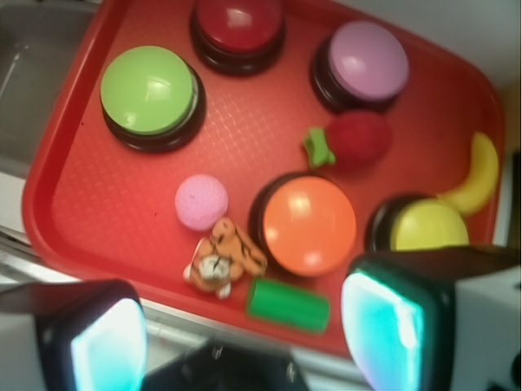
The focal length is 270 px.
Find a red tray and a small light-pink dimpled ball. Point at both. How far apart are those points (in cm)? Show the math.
Red tray: pixel (100, 219), depth ≈ 21.5 cm
Small light-pink dimpled ball: pixel (201, 197), depth ≈ 19.2 cm
Offset across the image ≈ 8.8 cm
Depth offset = 21.5 − 19.2 = 2.3 cm
Distance = √(offset across the image² + depth offset²) = √(8.8² + 2.3²) = 9.1 cm
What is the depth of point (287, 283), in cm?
22.2
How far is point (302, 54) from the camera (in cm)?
24.6
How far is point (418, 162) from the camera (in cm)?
24.8
